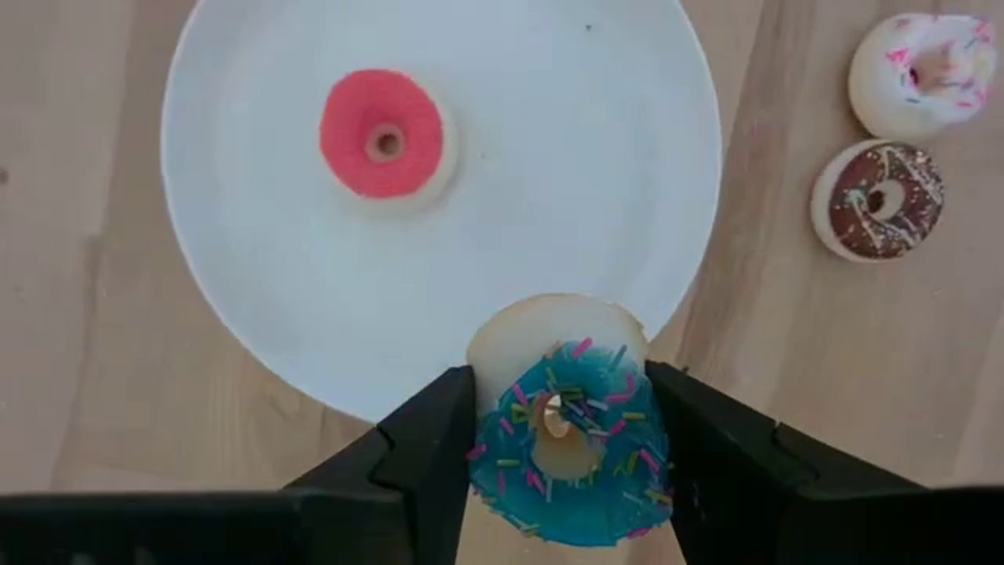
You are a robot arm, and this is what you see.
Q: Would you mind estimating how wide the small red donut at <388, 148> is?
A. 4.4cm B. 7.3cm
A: A.
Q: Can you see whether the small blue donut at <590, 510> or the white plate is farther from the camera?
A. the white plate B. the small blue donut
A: A.
